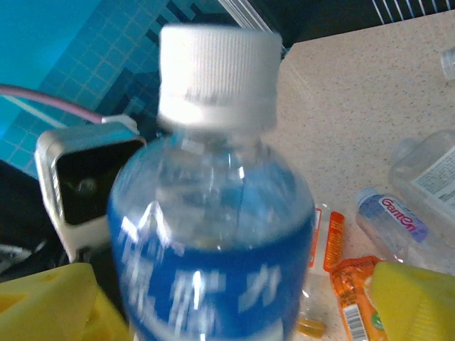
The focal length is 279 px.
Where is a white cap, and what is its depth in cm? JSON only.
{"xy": [217, 74], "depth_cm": 5.9}
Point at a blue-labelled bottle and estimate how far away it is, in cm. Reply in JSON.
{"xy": [394, 216], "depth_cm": 29.2}
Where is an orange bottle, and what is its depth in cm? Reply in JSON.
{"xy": [355, 299], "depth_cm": 27.0}
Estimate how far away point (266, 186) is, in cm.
6.7
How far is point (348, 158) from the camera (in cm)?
43.7
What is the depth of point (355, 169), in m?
0.416
